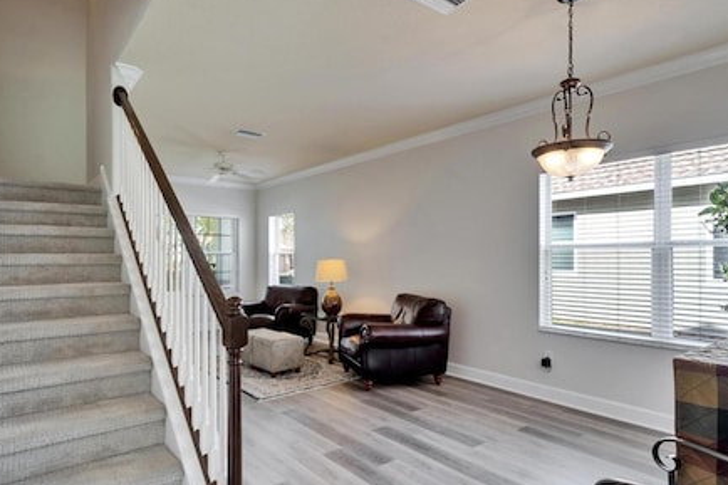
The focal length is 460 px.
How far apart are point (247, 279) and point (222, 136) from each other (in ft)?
11.9

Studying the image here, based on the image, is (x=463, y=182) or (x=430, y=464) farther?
(x=463, y=182)

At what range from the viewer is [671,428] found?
353 centimetres

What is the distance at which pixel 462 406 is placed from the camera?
4.02m

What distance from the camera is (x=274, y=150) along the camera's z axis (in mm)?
6101

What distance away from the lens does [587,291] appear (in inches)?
161

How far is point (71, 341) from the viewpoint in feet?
7.83

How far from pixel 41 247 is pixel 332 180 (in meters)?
4.33

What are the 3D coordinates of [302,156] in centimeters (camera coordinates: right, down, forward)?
(-88, -119, 648)

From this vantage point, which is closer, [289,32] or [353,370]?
[289,32]

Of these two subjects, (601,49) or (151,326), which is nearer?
(151,326)

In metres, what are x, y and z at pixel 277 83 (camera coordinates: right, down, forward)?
(-0.73, -1.32, 3.86)

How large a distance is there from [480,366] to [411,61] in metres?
3.06

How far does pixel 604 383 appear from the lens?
3.88 meters

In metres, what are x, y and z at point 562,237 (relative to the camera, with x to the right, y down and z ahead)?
(1.78, -0.04, 4.28)

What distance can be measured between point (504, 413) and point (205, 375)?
279 centimetres

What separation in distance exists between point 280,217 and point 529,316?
4.85 m

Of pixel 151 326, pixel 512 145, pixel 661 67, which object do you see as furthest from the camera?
pixel 512 145

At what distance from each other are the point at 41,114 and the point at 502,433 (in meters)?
5.25

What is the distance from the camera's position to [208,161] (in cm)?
664

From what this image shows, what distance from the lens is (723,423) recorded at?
67.6 inches

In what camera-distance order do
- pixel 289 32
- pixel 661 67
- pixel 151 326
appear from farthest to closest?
1. pixel 661 67
2. pixel 289 32
3. pixel 151 326

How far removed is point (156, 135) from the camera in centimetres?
530
